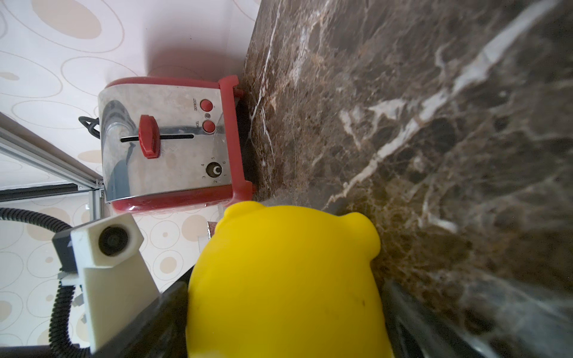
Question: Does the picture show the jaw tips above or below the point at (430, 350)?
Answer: The jaw tips appear above the point at (430, 350) in the picture.

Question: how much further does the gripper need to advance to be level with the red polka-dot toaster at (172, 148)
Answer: 17.9 cm along the approach axis.

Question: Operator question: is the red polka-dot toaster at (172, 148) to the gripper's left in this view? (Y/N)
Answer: Y

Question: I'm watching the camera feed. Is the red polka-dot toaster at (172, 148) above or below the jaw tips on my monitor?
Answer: The red polka-dot toaster at (172, 148) appears above the jaw tips in the image.

